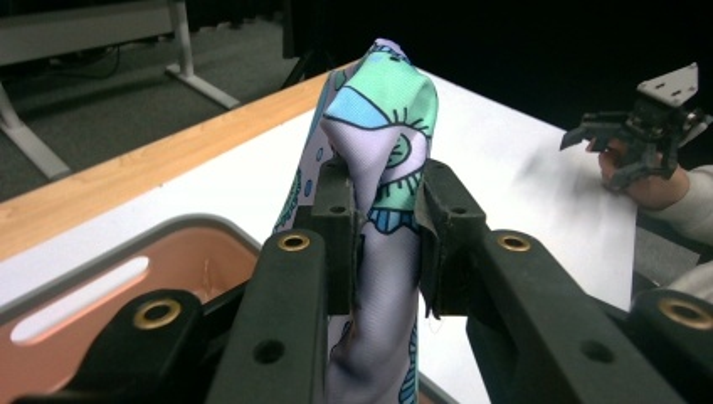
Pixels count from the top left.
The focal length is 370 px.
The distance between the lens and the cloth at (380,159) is 96 millimetres.
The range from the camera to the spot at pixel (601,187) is 579 millimetres.
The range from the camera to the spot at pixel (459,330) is 349 millimetres.
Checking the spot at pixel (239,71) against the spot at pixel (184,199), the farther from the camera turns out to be the spot at pixel (239,71).
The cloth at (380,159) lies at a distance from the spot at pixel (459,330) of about 301 millimetres.
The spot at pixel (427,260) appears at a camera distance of 94 millimetres.
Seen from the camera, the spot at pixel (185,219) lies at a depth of 270 millimetres.
